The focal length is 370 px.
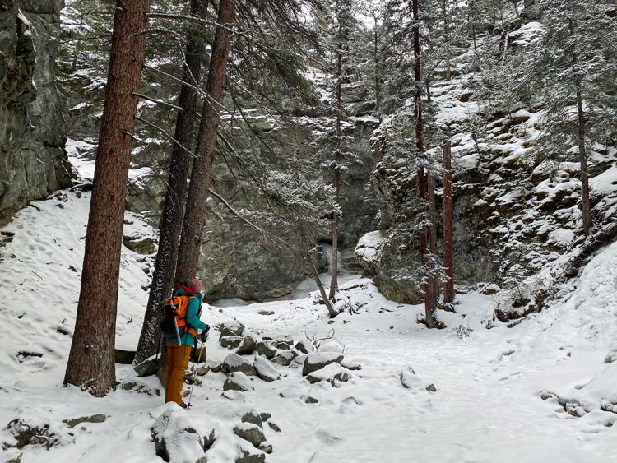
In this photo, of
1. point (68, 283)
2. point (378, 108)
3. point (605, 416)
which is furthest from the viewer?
point (378, 108)

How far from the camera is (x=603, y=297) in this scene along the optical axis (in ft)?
26.0

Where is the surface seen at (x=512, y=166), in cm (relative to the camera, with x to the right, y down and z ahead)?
(850, -270, 1547)

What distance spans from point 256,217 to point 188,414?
8.67 metres

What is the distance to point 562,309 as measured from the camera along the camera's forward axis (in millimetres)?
9094

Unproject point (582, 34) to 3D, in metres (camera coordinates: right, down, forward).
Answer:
(8.17, -5.85, 11.08)

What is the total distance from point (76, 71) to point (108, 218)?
18.3 meters

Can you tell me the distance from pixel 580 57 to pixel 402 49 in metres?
6.29

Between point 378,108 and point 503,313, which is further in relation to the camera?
point 378,108

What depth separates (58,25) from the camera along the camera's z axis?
10.7 metres

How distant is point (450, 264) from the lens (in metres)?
15.2

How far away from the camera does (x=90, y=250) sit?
475cm

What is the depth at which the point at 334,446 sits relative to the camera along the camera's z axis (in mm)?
4523

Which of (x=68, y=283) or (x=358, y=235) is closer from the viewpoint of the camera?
(x=68, y=283)

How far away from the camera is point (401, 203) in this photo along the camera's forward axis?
18.6m

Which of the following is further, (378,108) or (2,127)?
(378,108)

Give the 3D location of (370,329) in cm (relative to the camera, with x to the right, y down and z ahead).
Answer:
(264, 416, 1582)

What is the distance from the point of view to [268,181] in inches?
361

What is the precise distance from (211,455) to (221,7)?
7.00 meters

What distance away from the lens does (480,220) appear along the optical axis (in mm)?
15719

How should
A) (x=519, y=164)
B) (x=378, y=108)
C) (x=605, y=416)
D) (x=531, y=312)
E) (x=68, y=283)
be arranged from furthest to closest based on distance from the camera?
(x=378, y=108)
(x=519, y=164)
(x=531, y=312)
(x=68, y=283)
(x=605, y=416)

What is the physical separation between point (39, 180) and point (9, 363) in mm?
7954

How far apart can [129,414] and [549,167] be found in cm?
1378
